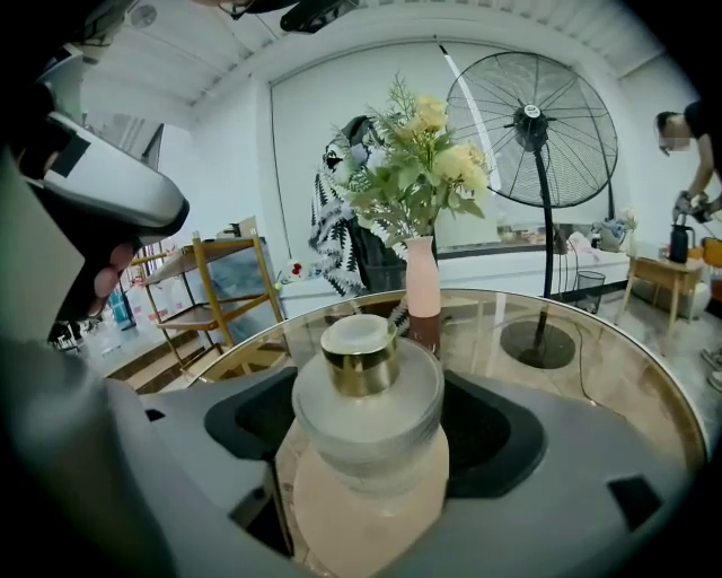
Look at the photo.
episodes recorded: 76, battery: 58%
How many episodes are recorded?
76 episodes
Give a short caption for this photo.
A gripper's view of a glass table with a vase of flowers in a bright white room.
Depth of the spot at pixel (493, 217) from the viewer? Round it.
102 centimetres.
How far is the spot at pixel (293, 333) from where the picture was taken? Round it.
31 centimetres.
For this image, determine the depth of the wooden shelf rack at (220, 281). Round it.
82 centimetres.
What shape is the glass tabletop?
The tabletop is round.
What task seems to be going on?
Gripping a frosted container
